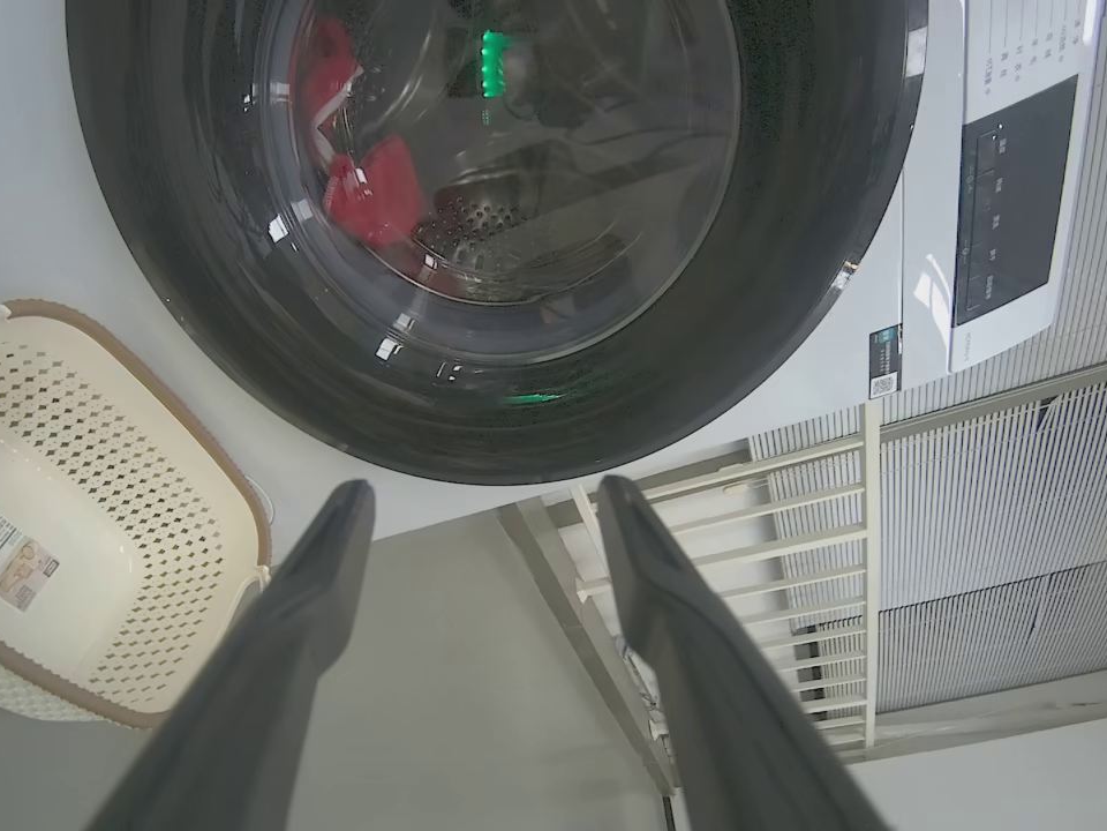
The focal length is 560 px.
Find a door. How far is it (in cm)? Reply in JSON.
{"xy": [784, 290], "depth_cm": 37.3}
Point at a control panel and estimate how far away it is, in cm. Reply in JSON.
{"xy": [1009, 196], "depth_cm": 37.6}
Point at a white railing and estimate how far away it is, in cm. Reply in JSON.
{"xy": [871, 570], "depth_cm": 193.1}
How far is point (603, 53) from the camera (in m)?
0.366
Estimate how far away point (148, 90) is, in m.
0.323
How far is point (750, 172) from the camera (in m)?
0.351
